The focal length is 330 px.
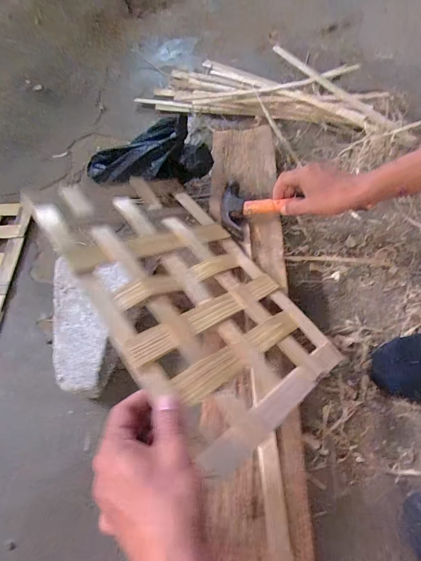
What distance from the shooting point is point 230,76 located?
742 mm

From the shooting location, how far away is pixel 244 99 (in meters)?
0.70

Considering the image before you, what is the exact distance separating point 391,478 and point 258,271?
287 millimetres

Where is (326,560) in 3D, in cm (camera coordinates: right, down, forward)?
(12.0, 28.8, 33.9)

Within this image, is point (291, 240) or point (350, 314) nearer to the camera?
point (350, 314)

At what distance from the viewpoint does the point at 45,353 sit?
454mm

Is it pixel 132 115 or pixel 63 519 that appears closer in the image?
pixel 63 519

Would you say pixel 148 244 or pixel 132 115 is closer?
pixel 148 244

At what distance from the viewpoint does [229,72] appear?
2.453ft

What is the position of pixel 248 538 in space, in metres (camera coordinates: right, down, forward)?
(0.036, 0.250, 0.319)

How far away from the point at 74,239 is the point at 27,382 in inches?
8.85

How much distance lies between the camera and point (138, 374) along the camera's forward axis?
28.8 centimetres

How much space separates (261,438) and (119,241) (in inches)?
9.94

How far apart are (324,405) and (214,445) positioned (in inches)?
7.94

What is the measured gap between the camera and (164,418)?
0.841 ft

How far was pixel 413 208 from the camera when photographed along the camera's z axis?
568mm

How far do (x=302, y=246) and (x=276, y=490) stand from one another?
13.59 inches

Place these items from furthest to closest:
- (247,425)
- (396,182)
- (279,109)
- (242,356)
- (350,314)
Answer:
(279,109) > (350,314) > (396,182) > (242,356) > (247,425)

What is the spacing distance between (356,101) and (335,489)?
71.5 centimetres

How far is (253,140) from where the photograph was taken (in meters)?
0.62

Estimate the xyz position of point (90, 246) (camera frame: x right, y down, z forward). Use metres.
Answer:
(-0.125, -0.035, 0.344)

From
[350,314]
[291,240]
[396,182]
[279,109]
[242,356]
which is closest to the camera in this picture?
[242,356]

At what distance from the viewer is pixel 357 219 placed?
22.25 inches
